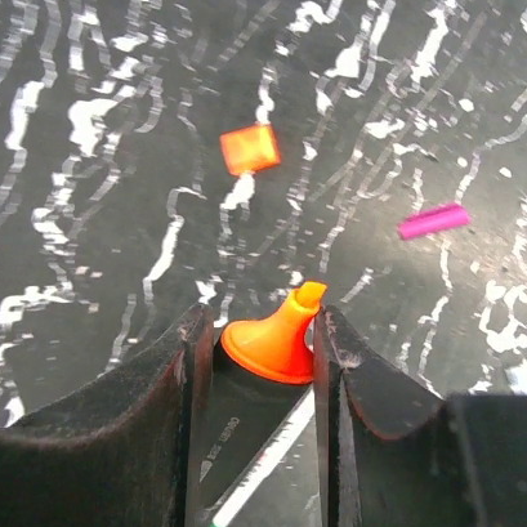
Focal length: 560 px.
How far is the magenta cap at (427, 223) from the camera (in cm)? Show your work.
Real size ≈ 4.1 cm
Edge pixels: (400, 232), (465, 211)
Size in pixels = √((465 − 400)² + (232 − 211)²) = 68 px
Distance = focal length × real size / size in pixels = 560 × 4.1 / 68 = 33.8 cm
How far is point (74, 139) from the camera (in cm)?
40.0
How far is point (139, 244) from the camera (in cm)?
38.9
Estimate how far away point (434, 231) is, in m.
0.347
